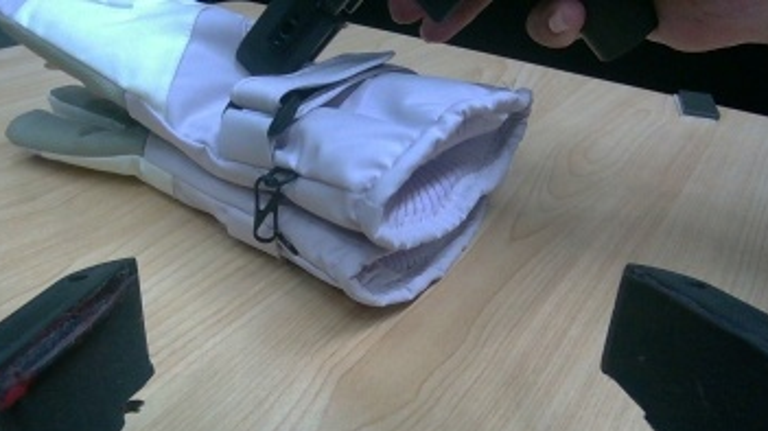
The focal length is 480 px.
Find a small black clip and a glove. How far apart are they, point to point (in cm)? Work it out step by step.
Small black clip: pixel (270, 182), depth ~ 17.0 cm
Glove: pixel (386, 141), depth ~ 15.3 cm
Gap in the image plane ~ 4.1 cm
Depth gap = 17.0 - 15.3 = 1.7 cm
Straight-line distance = sqrt(gap in the image plane**2 + depth gap**2) = sqrt(4.1**2 + 1.7**2) = 4.4 cm
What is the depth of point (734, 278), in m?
0.19
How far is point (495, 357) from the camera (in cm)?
15.9
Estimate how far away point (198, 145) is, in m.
0.19
